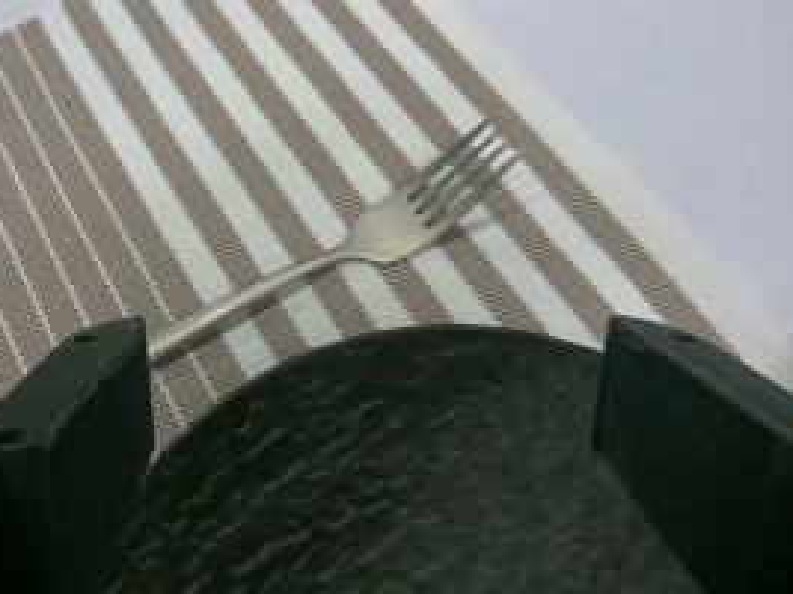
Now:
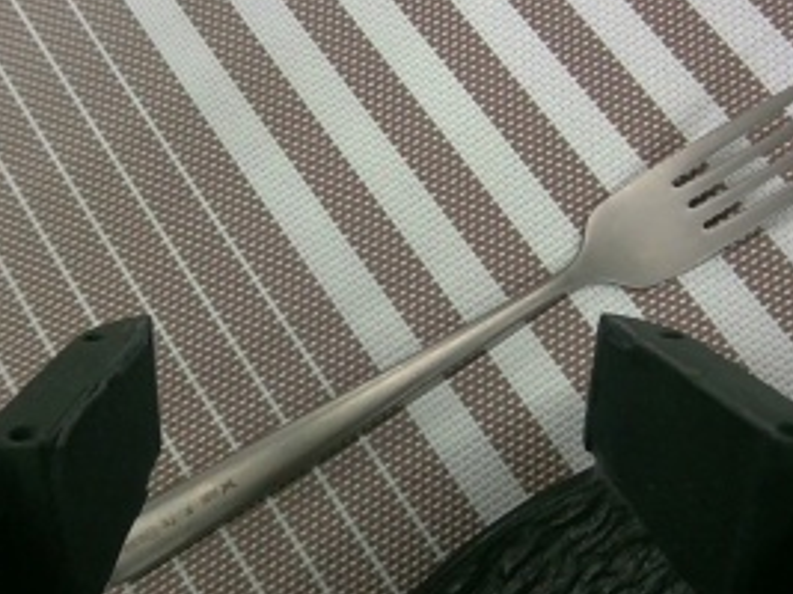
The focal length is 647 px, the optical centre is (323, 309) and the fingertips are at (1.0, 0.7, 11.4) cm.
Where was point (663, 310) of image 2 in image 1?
[399, 278]
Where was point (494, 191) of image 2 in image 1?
[296, 204]
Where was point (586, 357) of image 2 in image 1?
[346, 309]
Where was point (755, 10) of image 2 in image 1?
[453, 85]
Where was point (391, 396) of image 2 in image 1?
[212, 325]
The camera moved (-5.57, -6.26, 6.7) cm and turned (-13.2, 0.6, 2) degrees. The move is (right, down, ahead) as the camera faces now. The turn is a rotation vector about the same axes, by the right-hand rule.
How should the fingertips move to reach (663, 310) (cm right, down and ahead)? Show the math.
Same point in image 1: (399, 278)
Lens distortion: small
Corrected for the turn = (399, 278) rotated by (13.2, -0.6, -2) degrees = (391, 122)
Disparity in x = 391 − 663 = -272 px
Pixels from centre = 391 − 323 = 68 px
Depth = (focal length × move right − pixels from centre × move ahead) ÷ disparity = (647 × (-5.57) − 68 × 6.7) ÷ (-272) = (-3603.79 − 455.6) ÷ (-272) = -4059.39 ÷ (-272) = 14.9 cm
Right of the camera = (x − centre x) × depth ÷ focal length = (663 − 323) × 14.9 ÷ 647 = 7.8 cm
Down from the camera = (y − centre y) × depth ÷ focal length = (310 − 309) × 14.9 ÷ 647 = 0.0 cm
Offset = (right, down, depth) − fingertips = (7.8, 0.0, 14.9) − (1.0, 0.7, 11.4) = (6.8, -0.7, 3.5) cm
Between the fingers? no
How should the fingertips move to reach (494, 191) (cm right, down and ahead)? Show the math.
Same point in image 1: (296, 204)
Lens distortion: small
Corrected for the turn = (296, 204) rotated by (13.2, -0.6, -2) degrees = (280, 43)
Disparity in x = 280 − 494 = -214 px
Pixels from centre = 280 − 323 = -43 px
Depth = (focal length × move right − pixels from centre × move ahead) ÷ disparity = (647 × (-5.57) − (-43) × 6.7) ÷ (-214) = (-3603.79 − (-288.1)) ÷ (-214) = -3315.69 ÷ (-214) = 15.5 cm
Right of the camera = (x − centre x) × depth ÷ focal length = (494 − 323) × 15.5 ÷ 647 = 4.1 cm
Down from the camera = (y − centre y) × depth ÷ focal length = (191 − 309) × 15.5 ÷ 647 = -2.8 cm
Offset = (right, down, depth) − fingertips = (4.1, -2.8, 15.5) − (1.0, 0.7, 11.4) = (3.1, -3.5, 4.1) cm
Between the fingers? no
